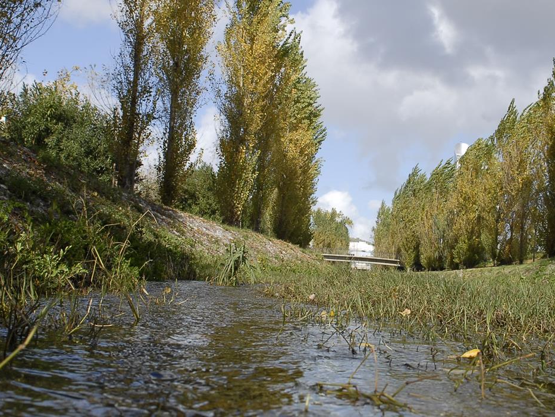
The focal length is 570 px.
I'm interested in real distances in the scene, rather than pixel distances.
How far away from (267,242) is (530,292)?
1293 cm

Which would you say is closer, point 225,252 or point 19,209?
point 19,209

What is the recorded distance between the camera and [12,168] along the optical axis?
10.0 m

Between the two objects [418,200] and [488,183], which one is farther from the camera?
[418,200]

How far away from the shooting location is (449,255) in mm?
23057

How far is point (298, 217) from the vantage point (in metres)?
26.0

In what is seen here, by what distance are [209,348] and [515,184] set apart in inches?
672

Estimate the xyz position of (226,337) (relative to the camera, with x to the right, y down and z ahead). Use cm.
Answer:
(-25, 67, 305)

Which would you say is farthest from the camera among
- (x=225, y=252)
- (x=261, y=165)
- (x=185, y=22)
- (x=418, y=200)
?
(x=418, y=200)

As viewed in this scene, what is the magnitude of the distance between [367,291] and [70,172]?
8.80 m

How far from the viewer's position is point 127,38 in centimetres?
1659

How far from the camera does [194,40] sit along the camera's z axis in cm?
1713

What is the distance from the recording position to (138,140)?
16.9 metres

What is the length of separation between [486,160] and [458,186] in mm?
1448

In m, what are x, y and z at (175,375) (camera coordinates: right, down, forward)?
(-0.34, 0.58, 2.05)

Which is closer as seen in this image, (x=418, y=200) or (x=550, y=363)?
(x=550, y=363)

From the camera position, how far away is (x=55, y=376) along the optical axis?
1.95 meters

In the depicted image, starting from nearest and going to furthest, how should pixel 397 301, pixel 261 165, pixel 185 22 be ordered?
pixel 397 301 < pixel 185 22 < pixel 261 165

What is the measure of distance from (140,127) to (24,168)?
6619 millimetres

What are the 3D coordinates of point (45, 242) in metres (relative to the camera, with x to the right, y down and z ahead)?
(-1.89, 0.28, 5.05)

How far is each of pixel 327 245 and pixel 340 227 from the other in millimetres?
11826

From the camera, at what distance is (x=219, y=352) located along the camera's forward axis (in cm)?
257

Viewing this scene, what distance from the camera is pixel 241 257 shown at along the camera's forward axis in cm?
816
